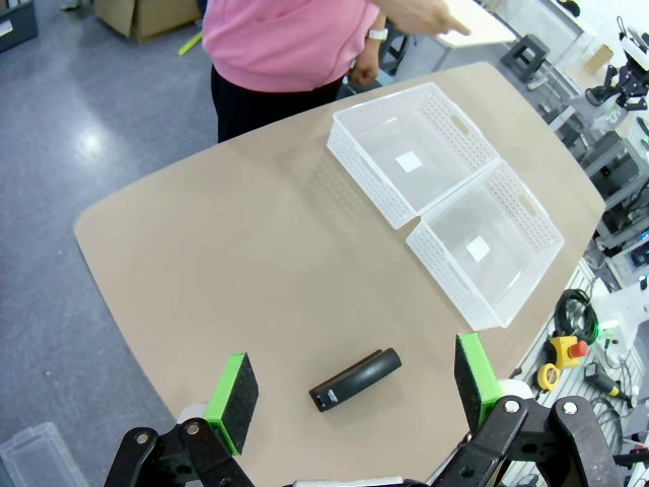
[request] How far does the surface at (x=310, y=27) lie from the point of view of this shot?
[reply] Around 23.9 inches
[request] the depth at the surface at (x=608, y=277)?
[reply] Around 82.7 inches
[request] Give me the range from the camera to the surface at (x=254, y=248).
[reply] Around 20.1 inches
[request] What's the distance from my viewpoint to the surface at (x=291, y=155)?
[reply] Around 23.5 inches
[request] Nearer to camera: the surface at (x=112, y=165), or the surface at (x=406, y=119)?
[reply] The surface at (x=406, y=119)
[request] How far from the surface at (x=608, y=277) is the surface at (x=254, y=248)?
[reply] Around 105.8 inches
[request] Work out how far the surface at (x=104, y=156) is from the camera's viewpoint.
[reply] Around 57.0 inches
